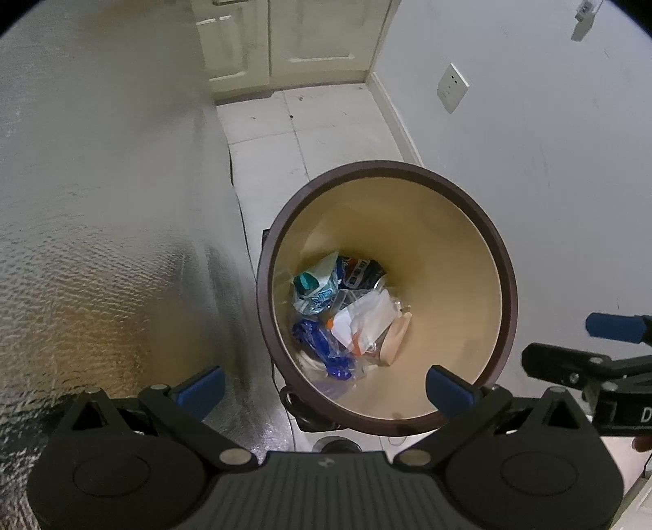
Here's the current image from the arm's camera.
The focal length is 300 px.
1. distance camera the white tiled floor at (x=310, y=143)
About 83.7cm.
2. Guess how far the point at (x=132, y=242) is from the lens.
About 16.9cm.
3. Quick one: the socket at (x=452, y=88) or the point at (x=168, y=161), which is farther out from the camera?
The socket at (x=452, y=88).
